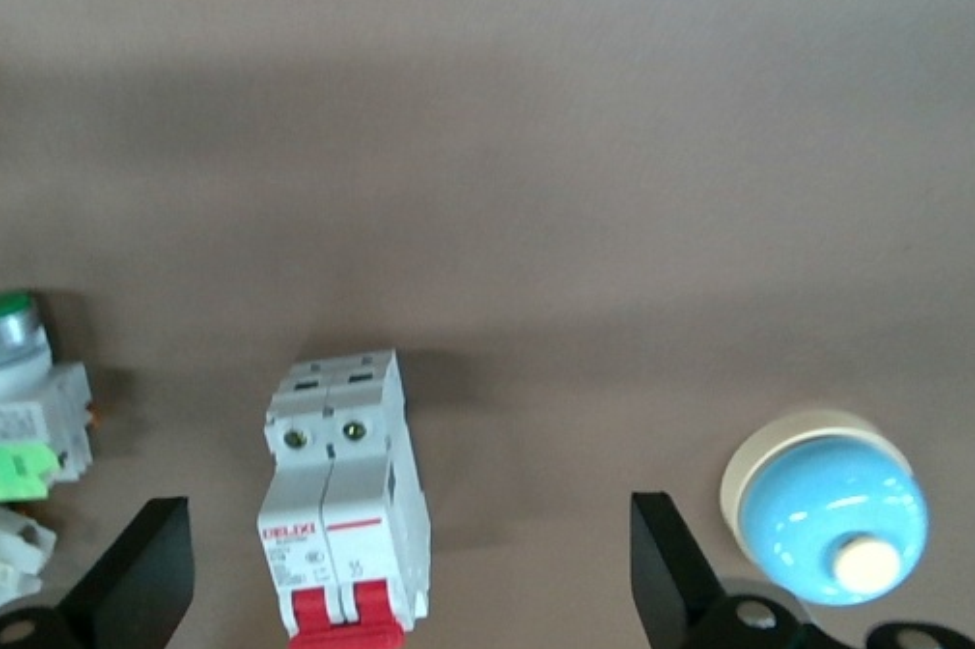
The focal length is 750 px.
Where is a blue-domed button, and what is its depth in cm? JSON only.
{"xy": [823, 505], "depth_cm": 23.8}
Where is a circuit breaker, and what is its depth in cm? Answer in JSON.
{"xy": [338, 501], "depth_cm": 20.4}
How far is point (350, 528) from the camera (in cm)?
20.2
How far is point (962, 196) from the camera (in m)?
0.243
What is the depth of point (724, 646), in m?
0.098
